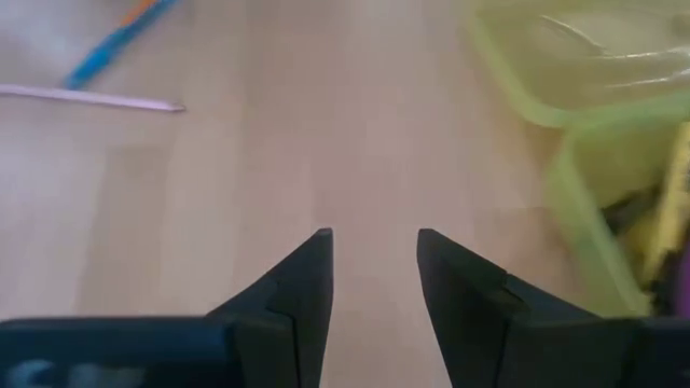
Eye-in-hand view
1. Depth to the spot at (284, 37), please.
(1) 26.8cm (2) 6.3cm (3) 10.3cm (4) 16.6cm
1
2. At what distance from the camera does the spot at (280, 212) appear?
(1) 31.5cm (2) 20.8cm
2
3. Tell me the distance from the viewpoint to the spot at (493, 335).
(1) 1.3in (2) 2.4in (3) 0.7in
2
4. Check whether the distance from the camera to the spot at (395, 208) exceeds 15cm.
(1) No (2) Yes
2
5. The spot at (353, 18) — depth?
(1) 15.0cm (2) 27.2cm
2
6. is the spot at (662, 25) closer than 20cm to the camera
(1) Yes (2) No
2
